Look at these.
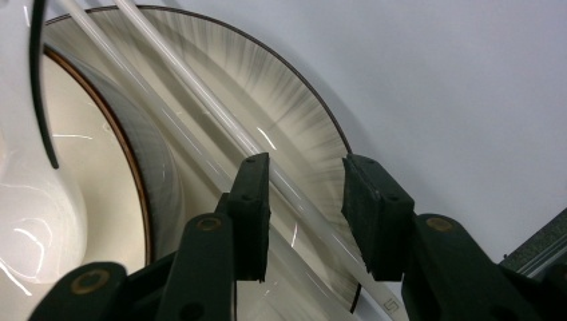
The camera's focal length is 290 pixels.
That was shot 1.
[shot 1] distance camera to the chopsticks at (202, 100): 10.6 cm
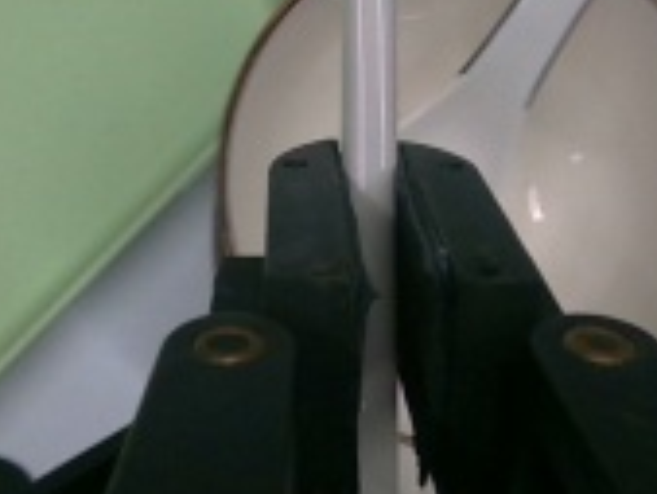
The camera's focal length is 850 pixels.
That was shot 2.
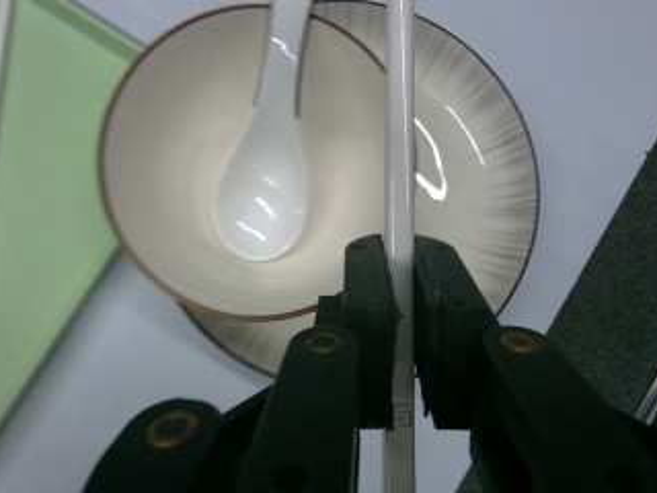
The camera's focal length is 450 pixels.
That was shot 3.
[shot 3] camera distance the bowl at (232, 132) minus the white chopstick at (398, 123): 10.2 cm
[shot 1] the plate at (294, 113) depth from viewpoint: 12.4 cm
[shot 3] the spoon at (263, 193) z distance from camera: 20.1 cm
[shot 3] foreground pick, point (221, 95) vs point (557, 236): point (221, 95)
